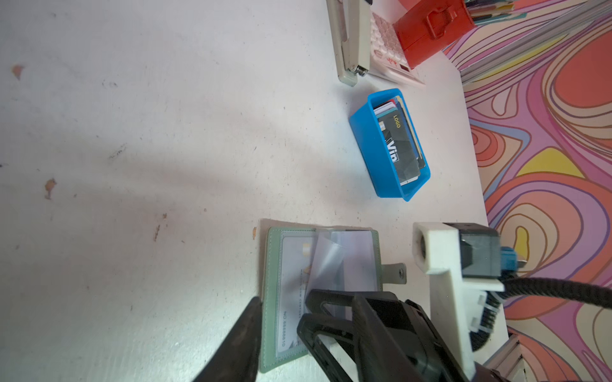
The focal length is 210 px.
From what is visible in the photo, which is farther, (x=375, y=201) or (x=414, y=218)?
(x=414, y=218)

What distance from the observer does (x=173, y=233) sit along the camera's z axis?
148mm

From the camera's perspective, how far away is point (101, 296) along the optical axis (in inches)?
4.83

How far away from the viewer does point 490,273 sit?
5.32 inches

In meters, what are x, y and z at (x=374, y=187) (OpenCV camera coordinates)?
(0.092, -0.001, 0.296)

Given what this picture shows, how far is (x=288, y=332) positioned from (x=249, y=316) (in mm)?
118

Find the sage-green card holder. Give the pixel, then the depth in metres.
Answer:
(274, 291), 0.175 metres

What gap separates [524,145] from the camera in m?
0.589

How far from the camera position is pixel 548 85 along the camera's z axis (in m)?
0.568

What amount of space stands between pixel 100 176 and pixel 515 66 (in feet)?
3.104

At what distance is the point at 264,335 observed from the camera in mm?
164

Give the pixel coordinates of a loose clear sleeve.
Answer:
[326,261]

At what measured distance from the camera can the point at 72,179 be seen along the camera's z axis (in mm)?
124

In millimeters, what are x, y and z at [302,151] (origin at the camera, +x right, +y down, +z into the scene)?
(-6, -37, 231)

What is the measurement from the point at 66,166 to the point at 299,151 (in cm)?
16.9

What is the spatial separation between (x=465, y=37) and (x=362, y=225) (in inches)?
26.53

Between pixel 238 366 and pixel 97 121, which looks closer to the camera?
pixel 238 366

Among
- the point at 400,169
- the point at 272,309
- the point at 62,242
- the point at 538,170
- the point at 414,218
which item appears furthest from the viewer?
the point at 538,170

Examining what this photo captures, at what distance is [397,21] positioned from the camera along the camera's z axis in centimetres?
41.2

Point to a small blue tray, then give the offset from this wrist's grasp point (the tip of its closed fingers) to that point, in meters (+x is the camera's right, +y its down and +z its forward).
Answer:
[366,145], offset (0.076, -0.102, 0.185)
